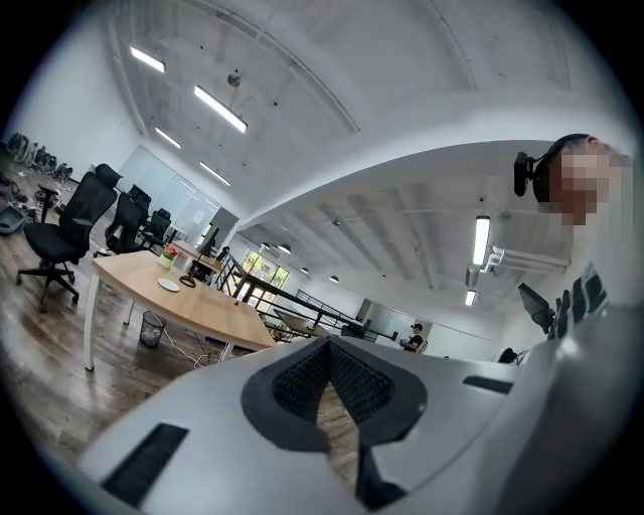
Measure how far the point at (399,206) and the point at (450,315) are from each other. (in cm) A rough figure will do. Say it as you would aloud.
four hundred eighty-one centimetres
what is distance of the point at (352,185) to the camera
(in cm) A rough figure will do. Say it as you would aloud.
one hundred twenty-four centimetres
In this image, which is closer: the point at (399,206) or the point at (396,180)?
the point at (396,180)
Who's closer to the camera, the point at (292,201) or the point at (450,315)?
the point at (292,201)
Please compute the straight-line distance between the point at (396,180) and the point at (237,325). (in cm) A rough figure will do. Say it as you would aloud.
one hundred fifty-three centimetres
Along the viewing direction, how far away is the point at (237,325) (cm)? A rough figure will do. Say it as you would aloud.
ninety-two centimetres
